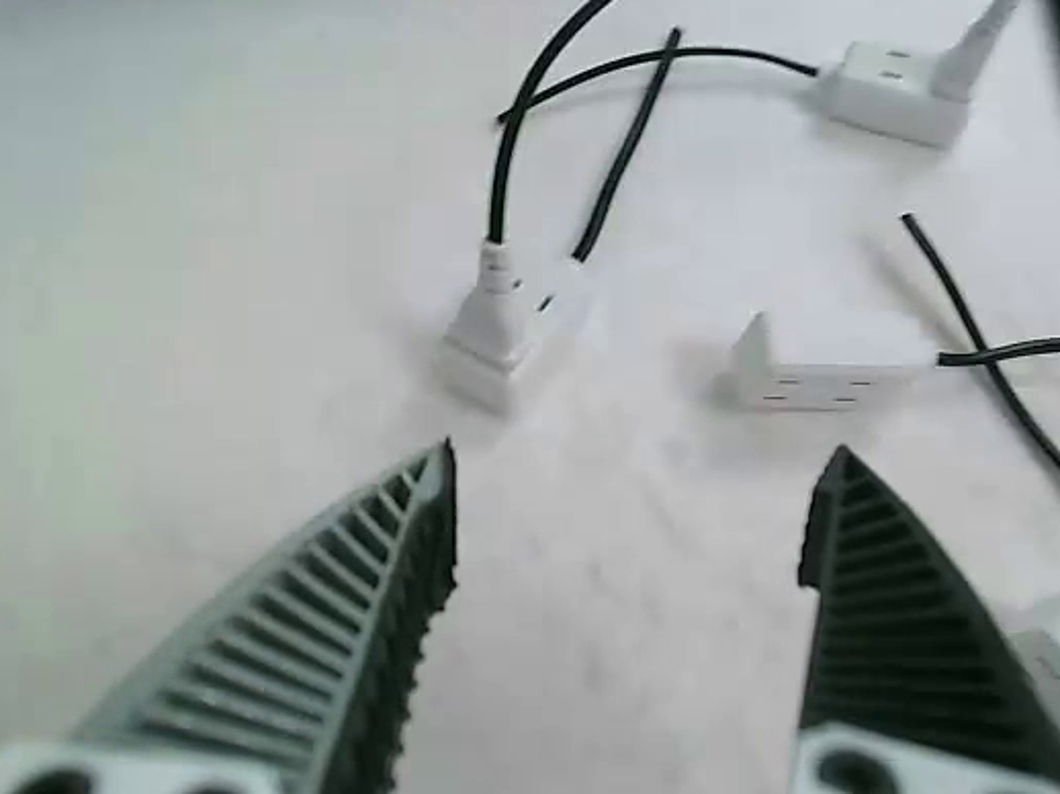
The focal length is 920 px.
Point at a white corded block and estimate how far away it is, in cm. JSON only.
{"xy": [799, 363], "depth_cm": 30.3}
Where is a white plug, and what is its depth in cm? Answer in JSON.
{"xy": [512, 332], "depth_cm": 31.2}
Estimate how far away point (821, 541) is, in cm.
10.9
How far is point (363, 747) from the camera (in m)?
0.09
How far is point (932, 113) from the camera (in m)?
0.37
